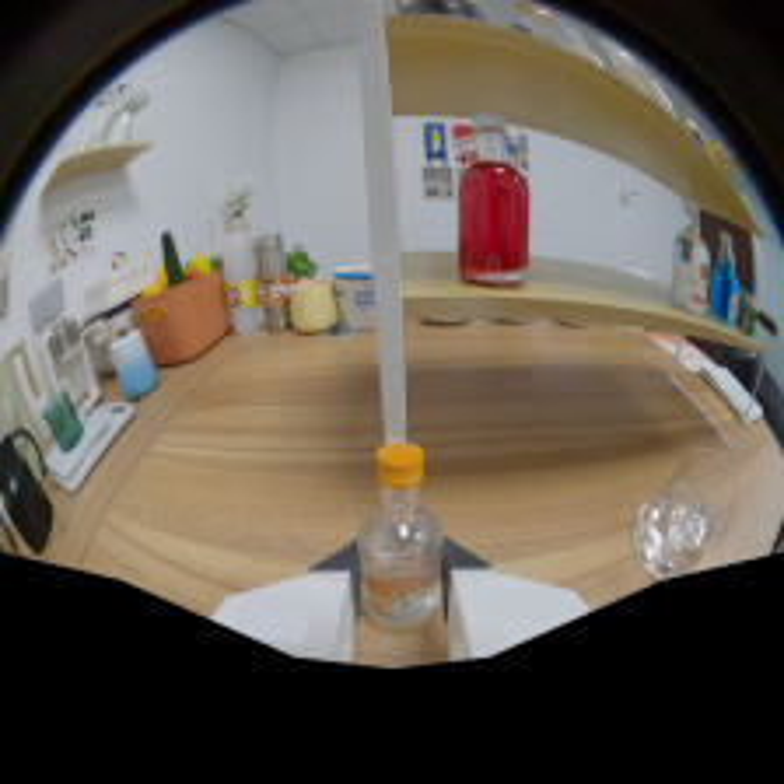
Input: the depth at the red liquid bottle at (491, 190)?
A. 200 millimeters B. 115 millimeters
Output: B. 115 millimeters
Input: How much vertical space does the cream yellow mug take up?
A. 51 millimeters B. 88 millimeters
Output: B. 88 millimeters
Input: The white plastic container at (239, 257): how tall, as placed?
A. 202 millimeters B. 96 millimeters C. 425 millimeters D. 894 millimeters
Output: A. 202 millimeters
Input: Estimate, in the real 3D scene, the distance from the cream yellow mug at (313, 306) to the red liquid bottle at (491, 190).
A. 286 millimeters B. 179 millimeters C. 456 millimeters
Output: C. 456 millimeters
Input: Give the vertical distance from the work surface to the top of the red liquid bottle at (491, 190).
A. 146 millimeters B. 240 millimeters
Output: B. 240 millimeters
